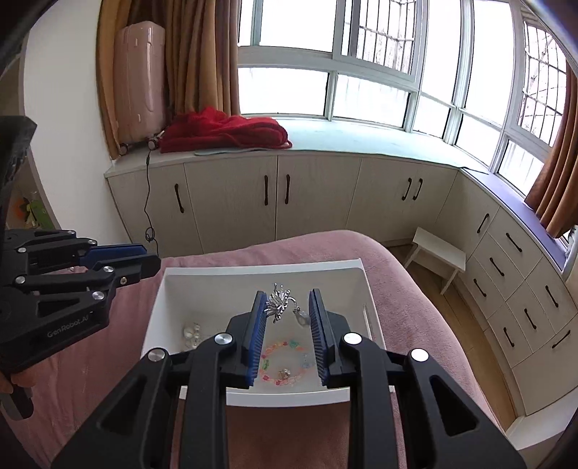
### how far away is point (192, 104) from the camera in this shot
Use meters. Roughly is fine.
Approx. 0.82 m

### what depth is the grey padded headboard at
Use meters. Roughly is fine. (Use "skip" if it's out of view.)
skip

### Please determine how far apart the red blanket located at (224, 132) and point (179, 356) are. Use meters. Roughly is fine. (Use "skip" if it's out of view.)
Approx. 0.83 m

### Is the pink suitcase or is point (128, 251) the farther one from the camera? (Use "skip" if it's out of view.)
The pink suitcase

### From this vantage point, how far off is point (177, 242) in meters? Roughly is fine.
Approx. 0.93 m

